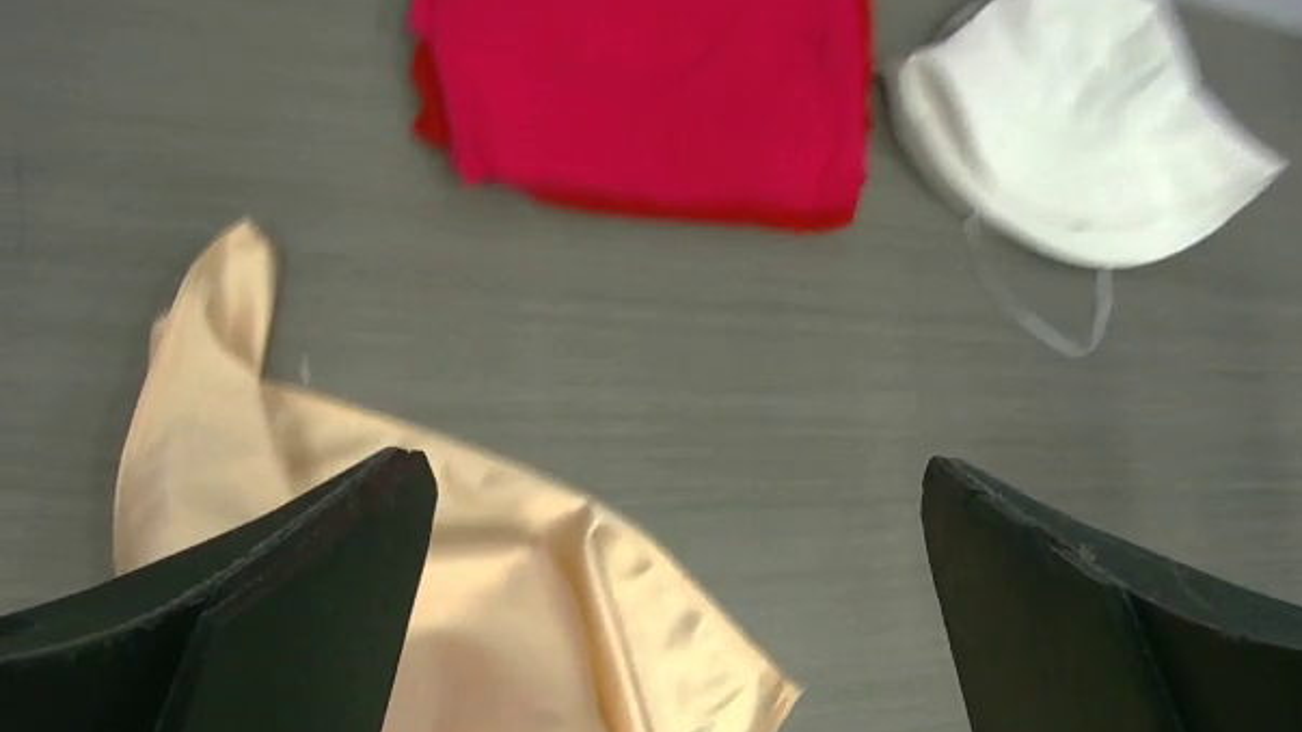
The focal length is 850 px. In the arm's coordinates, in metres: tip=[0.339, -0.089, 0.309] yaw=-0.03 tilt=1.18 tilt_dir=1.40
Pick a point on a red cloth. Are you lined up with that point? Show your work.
Red cloth: pixel (640, 26)
Going straight down, the gripper lands at: (481, 555)
Offset right in the image ≈ 0.062 m
Offset up in the image ≈ 0.285 m
Image right, in the arm's axes = (cos(yaw), sin(yaw)) = (cos(-0.03), sin(-0.03)) = (1.000, -0.030)
Image up, in the arm's axes = (-sin(yaw), cos(yaw)) = (0.030, 1.000)
Move = offset right × image right + offset up × image up = 0.062 × (1.000, -0.030) + 0.285 × (0.030, 1.000) = (0.071, 0.283) m
Target = tip + move = (0.339, -0.089) + (0.071, 0.283) = (0.410, 0.194) m
Distance to move = √(0.071² + 0.283²) = 0.292 m
Lined up (within 0.02 m)? 0.292 ≥ 0.02, so no
